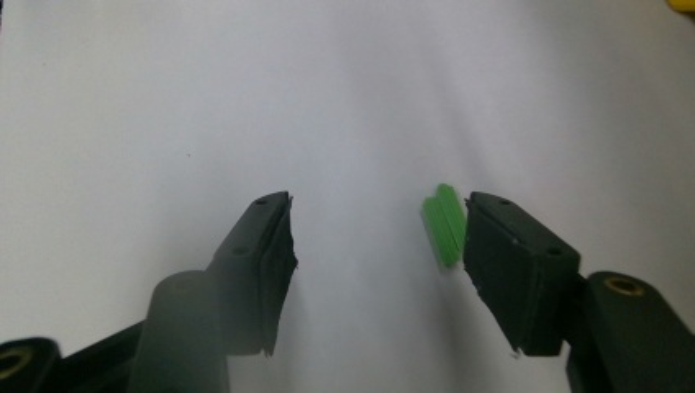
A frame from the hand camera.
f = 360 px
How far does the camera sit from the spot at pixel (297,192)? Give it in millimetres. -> 144 millimetres.
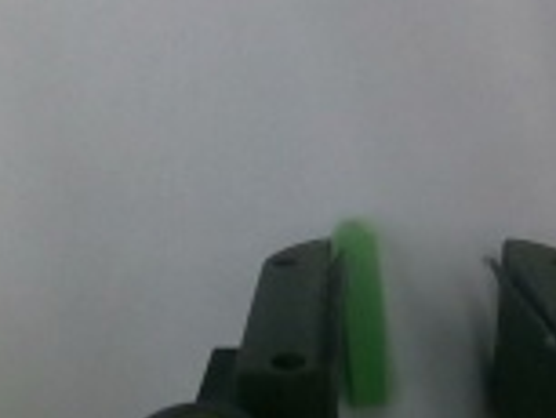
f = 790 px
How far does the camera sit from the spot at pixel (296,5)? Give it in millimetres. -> 118 millimetres.
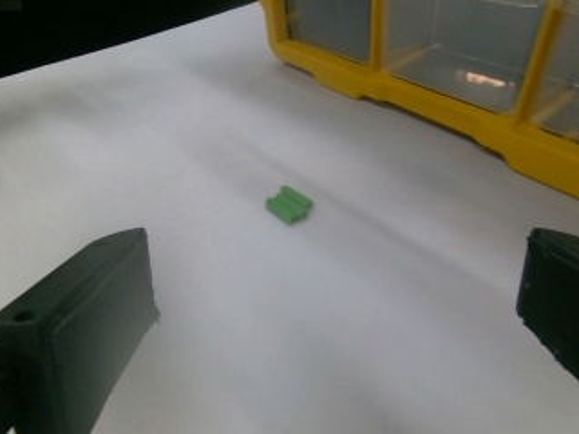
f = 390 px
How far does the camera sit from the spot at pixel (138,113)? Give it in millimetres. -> 358 millimetres.
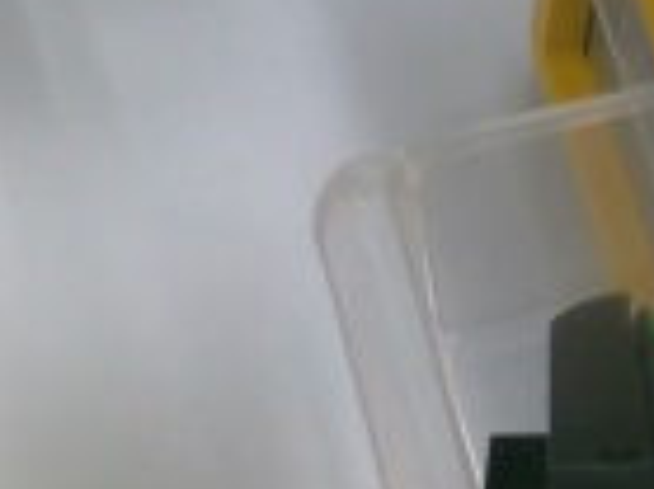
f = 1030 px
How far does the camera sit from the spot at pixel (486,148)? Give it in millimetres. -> 165 millimetres.
